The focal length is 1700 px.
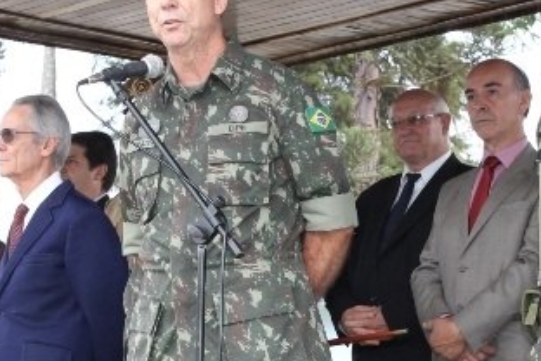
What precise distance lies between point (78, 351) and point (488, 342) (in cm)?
124

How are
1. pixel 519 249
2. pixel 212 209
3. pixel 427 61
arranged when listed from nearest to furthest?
pixel 212 209
pixel 519 249
pixel 427 61

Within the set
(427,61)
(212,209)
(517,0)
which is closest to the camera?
(212,209)

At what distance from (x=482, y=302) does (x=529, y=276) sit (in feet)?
0.53

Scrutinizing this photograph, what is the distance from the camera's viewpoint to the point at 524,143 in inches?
221

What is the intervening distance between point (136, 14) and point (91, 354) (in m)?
3.22

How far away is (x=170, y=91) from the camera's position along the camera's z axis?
453 centimetres

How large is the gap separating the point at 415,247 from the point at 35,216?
1.39 meters

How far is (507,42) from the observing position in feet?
33.9

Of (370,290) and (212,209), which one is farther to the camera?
(370,290)

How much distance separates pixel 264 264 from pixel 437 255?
1.27 metres

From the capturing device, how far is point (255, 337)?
4.27 metres

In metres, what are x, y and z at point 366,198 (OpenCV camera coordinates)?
(0.35, 0.07, 6.18)

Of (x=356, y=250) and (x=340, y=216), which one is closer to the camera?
(x=340, y=216)

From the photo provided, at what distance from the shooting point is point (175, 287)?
4.34 metres

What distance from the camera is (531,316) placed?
4.07 metres

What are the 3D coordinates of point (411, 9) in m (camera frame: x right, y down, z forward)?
(0.64, -0.77, 7.71)

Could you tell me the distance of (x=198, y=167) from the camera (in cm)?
441

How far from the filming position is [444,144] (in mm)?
6112

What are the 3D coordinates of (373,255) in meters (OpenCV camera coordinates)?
(0.36, 0.26, 5.90)

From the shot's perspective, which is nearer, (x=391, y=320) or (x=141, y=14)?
(x=391, y=320)

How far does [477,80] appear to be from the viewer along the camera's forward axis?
5.72 meters

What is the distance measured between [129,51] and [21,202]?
10.4ft
